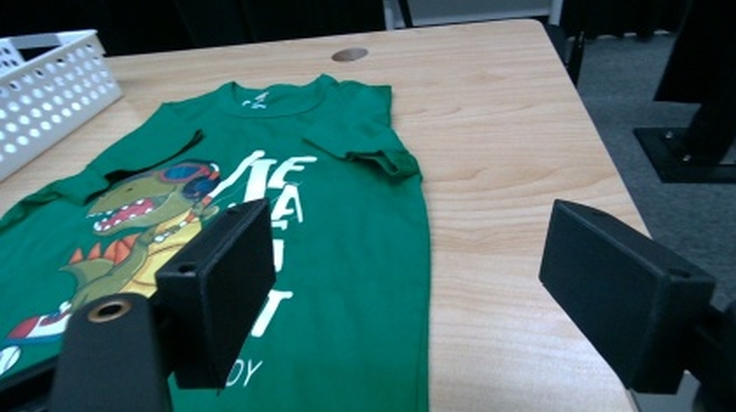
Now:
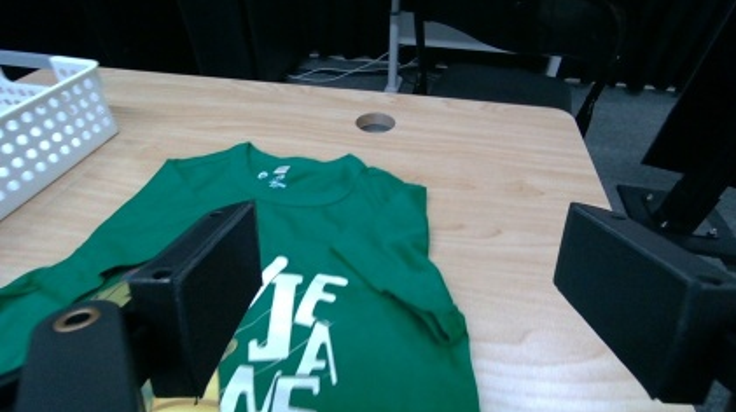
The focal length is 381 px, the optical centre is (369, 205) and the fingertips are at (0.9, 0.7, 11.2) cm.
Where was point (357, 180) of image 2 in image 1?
[327, 90]
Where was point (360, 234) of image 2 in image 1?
[328, 125]
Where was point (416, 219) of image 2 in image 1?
[379, 104]
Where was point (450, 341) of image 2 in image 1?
[398, 171]
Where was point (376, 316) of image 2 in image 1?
[340, 175]
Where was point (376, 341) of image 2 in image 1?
[339, 190]
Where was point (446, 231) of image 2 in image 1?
[409, 115]
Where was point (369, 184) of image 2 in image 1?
[339, 91]
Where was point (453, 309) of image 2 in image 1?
[404, 151]
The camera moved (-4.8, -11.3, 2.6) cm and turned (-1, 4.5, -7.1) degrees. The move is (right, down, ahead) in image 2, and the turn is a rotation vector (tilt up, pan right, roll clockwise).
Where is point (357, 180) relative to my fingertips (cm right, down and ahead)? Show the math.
Match in image 1: (327, 90)
Lens distortion: small
With the camera's turn undone = (327, 90) rotated by (1, -4.5, 7.1) degrees = (311, 75)
Parallax in y = 75 - 180 = -105 px
Pixels from centre = 75 - 205 = -130 px
Depth = (focal length · move down - pixels from centre · move ahead) / parallax = (381 · (-11.3) - (-130) · 2.6) / (-105) = (-4305.3 - (-338)) / (-105) = -3967.3 / (-105) = 37.8 cm
Right of the camera = (x - centre x) · depth / focal length = (357 - 369) · 37.8 / 381 = -1.2 cm
Down from the camera = (y - centre y) · depth / focal length = (180 - 205) · 37.8 / 381 = -2.5 cm
Offset = (right, down, depth) - fingertips = (-1.2, -2.5, 37.8) - (0.9, 0.7, 11.2) = (-2.1, -3.2, 26.6) cm
Between the fingers? no
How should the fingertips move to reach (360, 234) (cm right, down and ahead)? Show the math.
Match in image 1: (328, 125)
Lens distortion: small
With the camera's turn undone = (328, 125) rotated by (1, -4.5, 7.1) degrees = (308, 111)
Parallax in y = 111 - 234 = -123 px
Pixels from centre = 111 - 205 = -94 px
Depth = (focal length · move down - pixels from centre · move ahead) / parallax = (381 · (-11.3) - (-94) · 2.6) / (-123) = (-4305.3 - (-244.4)) / (-123) = -4060.9 / (-123) = 33.0 cm
Right of the camera = (x - centre x) · depth / focal length = (360 - 369) · 33.0 / 381 = -0.8 cm
Down from the camera = (y - centre y) · depth / focal length = (234 - 205) · 33.0 / 381 = 2.5 cm
Offset = (right, down, depth) - fingertips = (-0.8, 2.5, 33.0) - (0.9, 0.7, 11.2) = (-1.7, 1.8, 21.8) cm
Between the fingers? no
